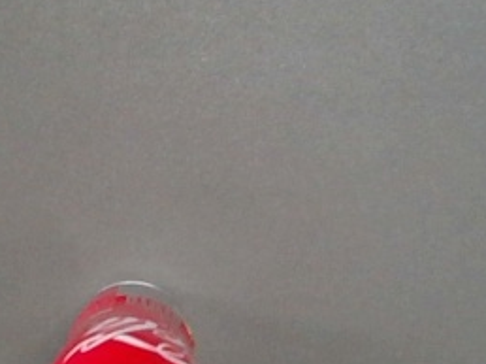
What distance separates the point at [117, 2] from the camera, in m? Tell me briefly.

Roughly 0.308 m.

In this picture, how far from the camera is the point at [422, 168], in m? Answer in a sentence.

It's roughly 0.329 m from the lens.

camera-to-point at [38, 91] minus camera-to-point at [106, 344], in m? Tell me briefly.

Roughly 0.111 m.

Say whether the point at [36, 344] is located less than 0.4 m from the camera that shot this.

yep

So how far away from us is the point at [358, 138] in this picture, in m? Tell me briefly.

Depth: 0.325 m.

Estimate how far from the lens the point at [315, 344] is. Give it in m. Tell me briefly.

Roughly 0.322 m.

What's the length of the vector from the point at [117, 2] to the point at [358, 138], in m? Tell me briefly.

0.118 m

